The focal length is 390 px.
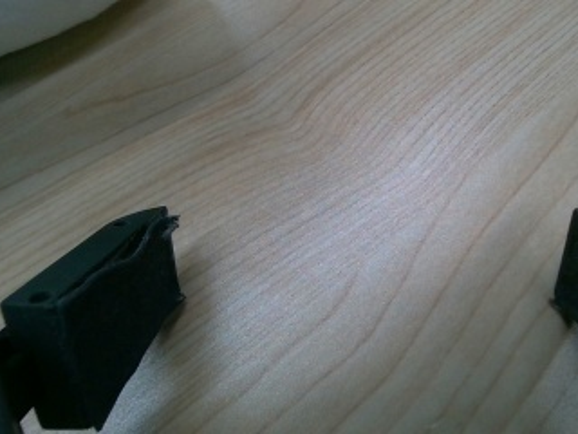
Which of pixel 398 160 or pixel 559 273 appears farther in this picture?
pixel 398 160

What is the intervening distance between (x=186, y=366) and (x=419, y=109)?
9.5cm

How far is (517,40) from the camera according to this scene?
124 millimetres

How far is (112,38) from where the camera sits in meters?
0.139

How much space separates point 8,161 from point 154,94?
4.5 cm

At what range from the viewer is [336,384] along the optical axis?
86mm

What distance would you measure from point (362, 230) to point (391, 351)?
31mm

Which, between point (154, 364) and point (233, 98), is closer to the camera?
point (154, 364)

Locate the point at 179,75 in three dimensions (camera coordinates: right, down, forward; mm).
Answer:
(-35, -46, 129)

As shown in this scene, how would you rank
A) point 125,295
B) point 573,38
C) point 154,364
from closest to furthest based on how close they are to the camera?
1. point 125,295
2. point 154,364
3. point 573,38

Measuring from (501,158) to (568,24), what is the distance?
0.064 m

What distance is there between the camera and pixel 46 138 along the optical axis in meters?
0.123

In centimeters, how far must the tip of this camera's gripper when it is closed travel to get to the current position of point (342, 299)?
2.3

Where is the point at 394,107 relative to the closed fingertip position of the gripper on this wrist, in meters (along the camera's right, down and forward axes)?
(0.012, -0.041, 0.005)

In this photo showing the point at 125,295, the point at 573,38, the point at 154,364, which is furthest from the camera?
the point at 573,38

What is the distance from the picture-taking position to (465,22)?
0.130 m

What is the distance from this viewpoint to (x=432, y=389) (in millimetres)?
84

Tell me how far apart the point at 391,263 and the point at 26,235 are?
96 mm

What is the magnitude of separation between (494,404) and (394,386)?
0.86 inches

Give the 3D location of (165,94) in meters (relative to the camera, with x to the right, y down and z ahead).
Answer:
(-0.038, -0.038, 0.126)

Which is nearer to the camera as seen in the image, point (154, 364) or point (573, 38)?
point (154, 364)

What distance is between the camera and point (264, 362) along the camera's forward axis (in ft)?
0.295

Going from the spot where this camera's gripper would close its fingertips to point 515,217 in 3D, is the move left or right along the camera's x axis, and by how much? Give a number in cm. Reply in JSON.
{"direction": "right", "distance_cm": 4.0}

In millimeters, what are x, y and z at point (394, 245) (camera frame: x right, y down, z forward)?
(27, 7, 99)

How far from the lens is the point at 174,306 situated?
0.095 meters

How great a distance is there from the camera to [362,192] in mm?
106

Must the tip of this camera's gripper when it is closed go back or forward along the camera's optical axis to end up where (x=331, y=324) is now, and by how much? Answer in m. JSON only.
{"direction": "back", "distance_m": 0.020}
